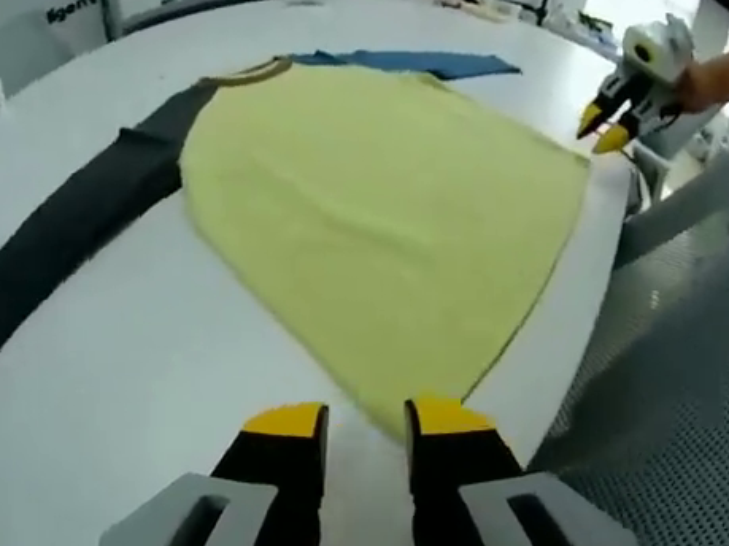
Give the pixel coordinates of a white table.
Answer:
[99, 391]

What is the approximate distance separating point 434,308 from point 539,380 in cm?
7.6

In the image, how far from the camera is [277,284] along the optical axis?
0.627 feet

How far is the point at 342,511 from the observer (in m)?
0.124

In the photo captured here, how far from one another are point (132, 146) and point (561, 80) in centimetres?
79.2

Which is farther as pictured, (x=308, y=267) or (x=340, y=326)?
(x=308, y=267)

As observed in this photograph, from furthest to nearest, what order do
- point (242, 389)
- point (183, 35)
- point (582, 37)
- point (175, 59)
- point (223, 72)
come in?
point (582, 37), point (183, 35), point (175, 59), point (223, 72), point (242, 389)

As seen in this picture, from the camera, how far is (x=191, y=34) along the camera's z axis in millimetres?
549

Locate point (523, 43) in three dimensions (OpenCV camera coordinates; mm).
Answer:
(489, -700, 778)

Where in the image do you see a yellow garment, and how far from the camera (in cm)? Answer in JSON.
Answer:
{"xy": [383, 227], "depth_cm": 22.6}

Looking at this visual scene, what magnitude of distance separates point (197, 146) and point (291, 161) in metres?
0.093

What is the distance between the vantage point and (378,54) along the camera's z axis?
0.457m

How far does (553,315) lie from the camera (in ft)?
0.646

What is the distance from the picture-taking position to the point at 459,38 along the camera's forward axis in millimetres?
633

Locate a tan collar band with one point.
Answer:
(251, 72)

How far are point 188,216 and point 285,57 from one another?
1.091ft

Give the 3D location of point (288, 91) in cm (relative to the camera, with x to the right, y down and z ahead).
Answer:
(-9.0, -20.7, 34.2)

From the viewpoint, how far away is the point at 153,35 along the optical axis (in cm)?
57.5

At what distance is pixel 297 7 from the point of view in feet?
2.476

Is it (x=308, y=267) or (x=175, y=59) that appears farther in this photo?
(x=175, y=59)

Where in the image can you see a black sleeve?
(57,243)
